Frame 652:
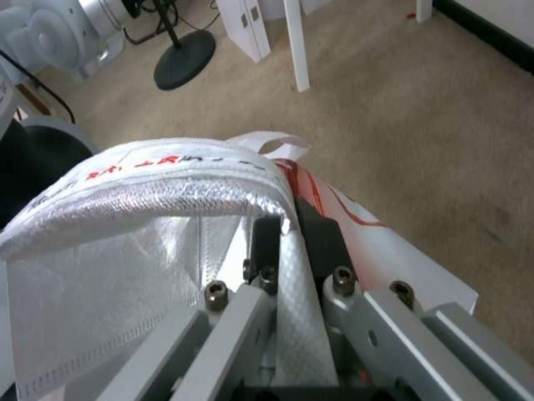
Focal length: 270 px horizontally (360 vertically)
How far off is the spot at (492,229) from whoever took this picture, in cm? Around 64.4 centimeters
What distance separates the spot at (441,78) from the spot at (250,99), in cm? Around 73.7 centimeters
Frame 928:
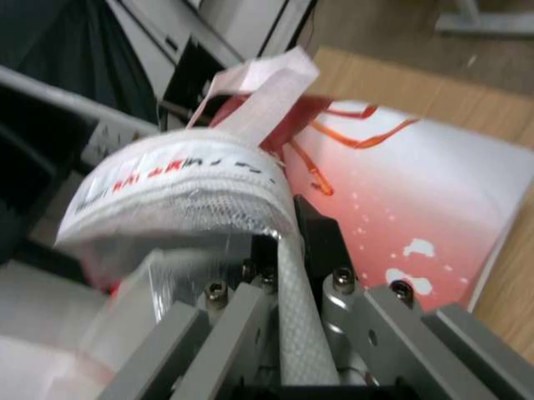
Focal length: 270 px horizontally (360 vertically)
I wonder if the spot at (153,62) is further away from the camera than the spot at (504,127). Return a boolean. True
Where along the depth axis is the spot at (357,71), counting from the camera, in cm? Around 47.4 centimeters
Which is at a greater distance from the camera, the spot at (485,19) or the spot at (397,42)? The spot at (397,42)
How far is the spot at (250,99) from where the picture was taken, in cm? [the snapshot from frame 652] Around 122.5 centimeters
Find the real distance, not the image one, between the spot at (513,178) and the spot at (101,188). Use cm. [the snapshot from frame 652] Around 90.0 centimeters
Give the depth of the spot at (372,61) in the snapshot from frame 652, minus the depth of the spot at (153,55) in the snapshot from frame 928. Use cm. -102.0 centimeters
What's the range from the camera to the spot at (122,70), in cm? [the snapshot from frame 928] Around 100.3 centimeters
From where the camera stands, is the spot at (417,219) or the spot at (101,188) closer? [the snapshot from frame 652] The spot at (101,188)
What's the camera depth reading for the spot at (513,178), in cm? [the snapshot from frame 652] Around 68.2 centimeters
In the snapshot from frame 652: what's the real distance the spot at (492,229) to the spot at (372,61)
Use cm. Around 64.2 centimeters
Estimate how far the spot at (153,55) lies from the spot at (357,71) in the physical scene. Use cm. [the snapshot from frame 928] Around 203.9 centimeters
